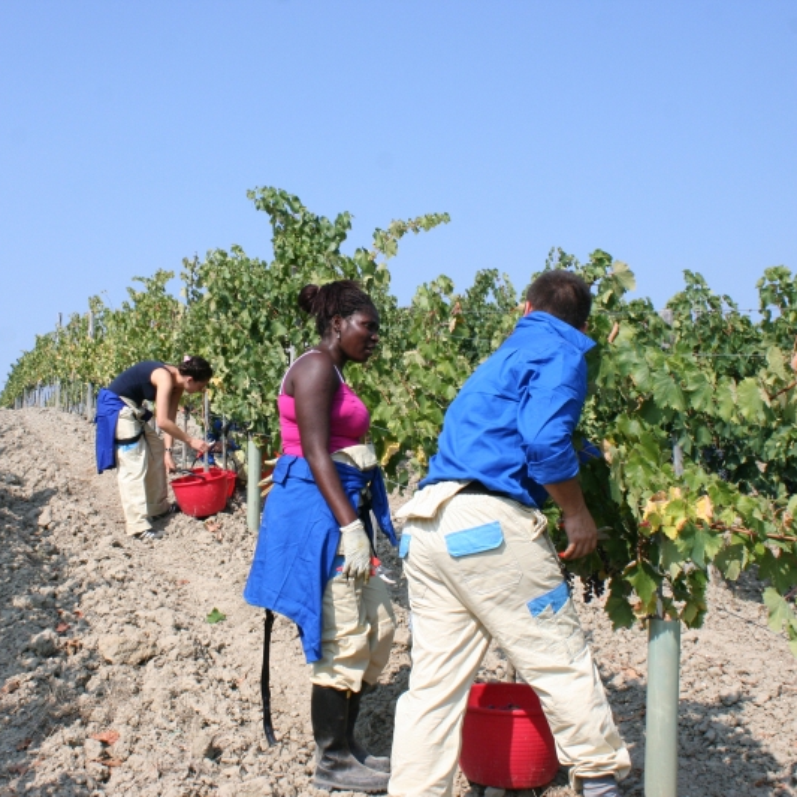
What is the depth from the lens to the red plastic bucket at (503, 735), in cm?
312.5
